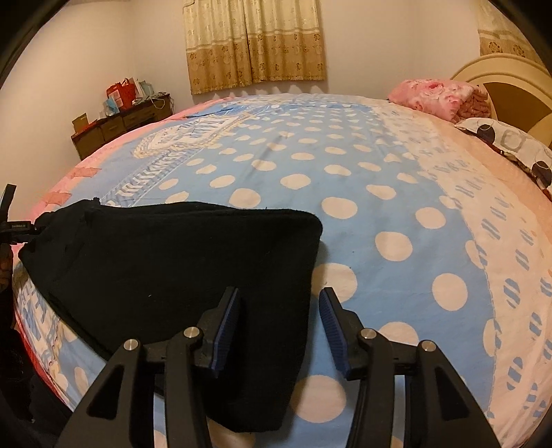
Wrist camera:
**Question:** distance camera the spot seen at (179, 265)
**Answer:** 13.3 centimetres or so.

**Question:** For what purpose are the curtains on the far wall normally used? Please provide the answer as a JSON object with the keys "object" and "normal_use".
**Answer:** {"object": "curtains", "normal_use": "covering a window to block light and provide privacy"}

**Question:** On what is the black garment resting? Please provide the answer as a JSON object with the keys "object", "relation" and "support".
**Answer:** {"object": "black garment", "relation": "on", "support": "bed"}

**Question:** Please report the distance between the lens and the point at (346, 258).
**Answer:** Roughly 14.2 centimetres.

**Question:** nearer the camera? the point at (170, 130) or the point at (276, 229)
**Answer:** The point at (276, 229), by the look of it.

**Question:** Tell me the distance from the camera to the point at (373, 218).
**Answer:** It's 16.6 centimetres away.

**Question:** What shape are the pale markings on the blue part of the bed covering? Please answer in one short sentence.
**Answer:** The pale markings are round dots.

